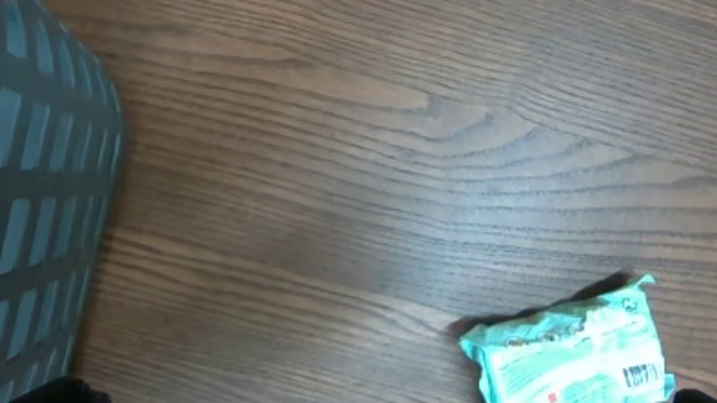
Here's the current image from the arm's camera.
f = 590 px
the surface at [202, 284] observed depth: 0.35m
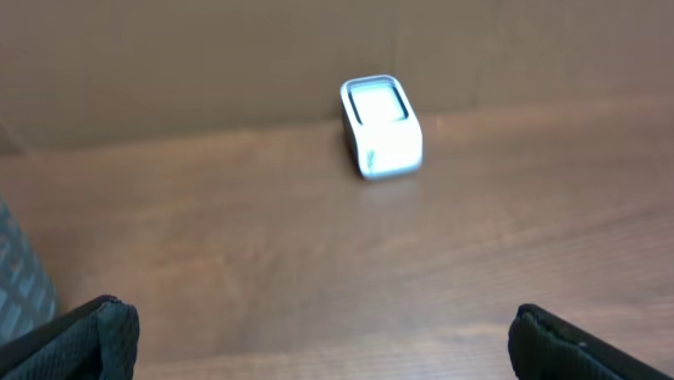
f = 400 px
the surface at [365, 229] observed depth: 0.49m
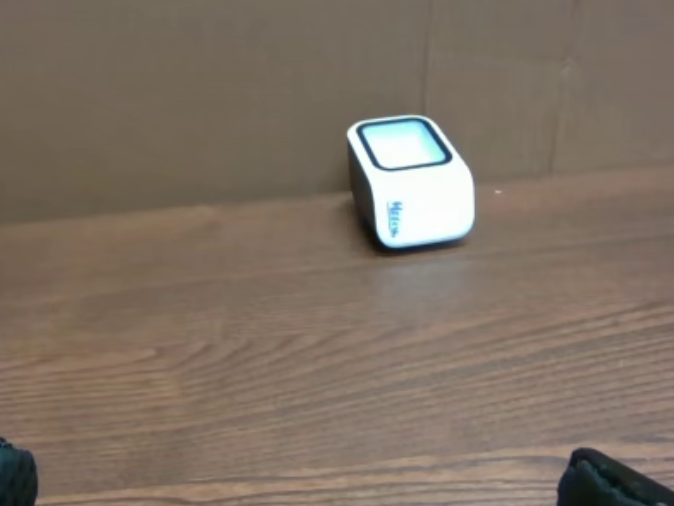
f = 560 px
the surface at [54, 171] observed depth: 0.60m
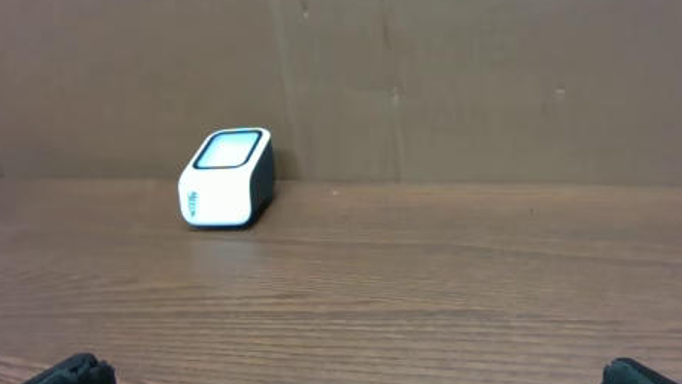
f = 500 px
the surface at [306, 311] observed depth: 0.42m
